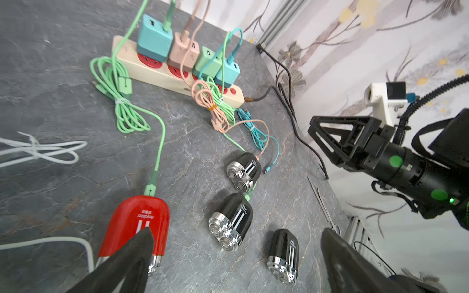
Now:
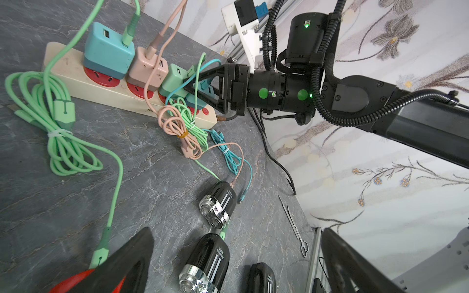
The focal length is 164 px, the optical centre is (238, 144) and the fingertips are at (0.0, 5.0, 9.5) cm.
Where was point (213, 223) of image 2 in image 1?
[239, 187]
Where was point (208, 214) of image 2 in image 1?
[234, 177]
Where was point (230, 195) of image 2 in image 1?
[254, 164]
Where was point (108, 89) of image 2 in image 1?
[154, 70]
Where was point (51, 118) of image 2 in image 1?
[117, 90]
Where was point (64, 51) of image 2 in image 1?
[123, 40]
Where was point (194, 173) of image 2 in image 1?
[222, 144]
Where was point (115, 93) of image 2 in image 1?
[159, 74]
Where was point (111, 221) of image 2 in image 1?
[157, 168]
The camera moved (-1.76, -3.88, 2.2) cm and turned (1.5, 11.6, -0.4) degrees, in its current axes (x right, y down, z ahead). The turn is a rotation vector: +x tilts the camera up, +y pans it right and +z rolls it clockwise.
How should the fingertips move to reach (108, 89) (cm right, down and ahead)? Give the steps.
Match in image 1: (154, 70)
Lens distortion: small, but non-square pixels can throw off triangulation
Depth by eye ≈ 20.5 cm
Right of the camera ≈ -16.3 cm
Down from the camera ≈ -6.4 cm
Offset = (right, down, depth) − fingertips = (-16.3, -6.4, 20.5) − (0.0, 5.0, 9.5) = (-16.3, -11.4, 11.0) cm
Would closing now pinch that exact spot? no
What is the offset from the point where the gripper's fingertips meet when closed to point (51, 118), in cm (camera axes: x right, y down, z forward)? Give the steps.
Match in image 1: (117, 90)
Lens distortion: small, but non-square pixels can throw off triangulation
Depth by eye ≈ 16.1 cm
Right of the camera ≈ -18.4 cm
Down from the camera ≈ -2.4 cm
Offset = (right, down, depth) − fingertips = (-18.4, -2.4, 16.1) − (0.0, 5.0, 9.5) = (-18.4, -7.4, 6.6) cm
Would closing now pinch that exact spot? no
